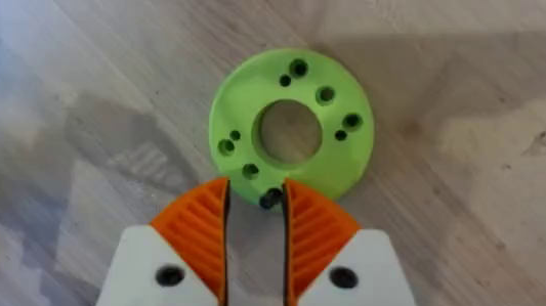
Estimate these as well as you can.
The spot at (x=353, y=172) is 0.02 m above the table.
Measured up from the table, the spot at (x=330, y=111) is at 0.02 m.
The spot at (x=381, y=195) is 0.00 m above the table.
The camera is 0.22 m above the table.
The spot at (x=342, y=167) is 0.02 m above the table.
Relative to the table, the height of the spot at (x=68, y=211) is 0.00 m.
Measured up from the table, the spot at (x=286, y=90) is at 0.02 m.
